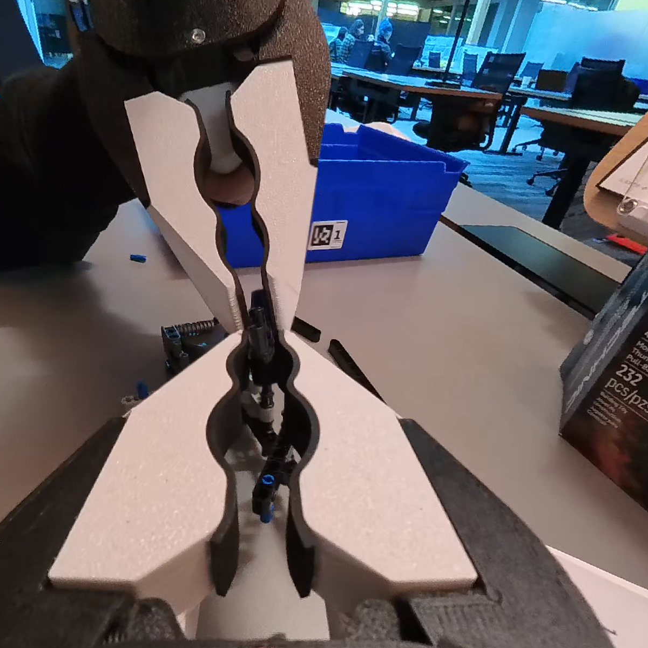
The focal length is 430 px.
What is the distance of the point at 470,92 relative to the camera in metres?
3.34

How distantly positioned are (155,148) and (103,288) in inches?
9.40

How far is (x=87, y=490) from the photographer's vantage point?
0.226ft

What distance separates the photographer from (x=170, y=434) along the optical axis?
0.08 m

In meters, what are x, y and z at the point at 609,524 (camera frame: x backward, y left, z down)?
(-0.238, -0.145, 0.107)

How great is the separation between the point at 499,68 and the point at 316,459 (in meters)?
4.50

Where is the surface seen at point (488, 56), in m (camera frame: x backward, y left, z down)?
(-4.011, -1.256, -2.084)

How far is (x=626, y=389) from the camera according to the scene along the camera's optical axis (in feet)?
0.85

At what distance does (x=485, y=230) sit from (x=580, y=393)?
41.2 cm

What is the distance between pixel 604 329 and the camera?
316mm

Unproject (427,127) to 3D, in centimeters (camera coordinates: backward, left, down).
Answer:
(-379.7, -76.2, -149.6)

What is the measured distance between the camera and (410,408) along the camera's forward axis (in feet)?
0.96

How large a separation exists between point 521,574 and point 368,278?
40.6cm

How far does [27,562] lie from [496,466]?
253mm

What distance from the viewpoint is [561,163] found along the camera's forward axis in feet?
17.49

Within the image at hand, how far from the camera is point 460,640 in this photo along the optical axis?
5.5 centimetres

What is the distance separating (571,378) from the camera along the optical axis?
1.099ft
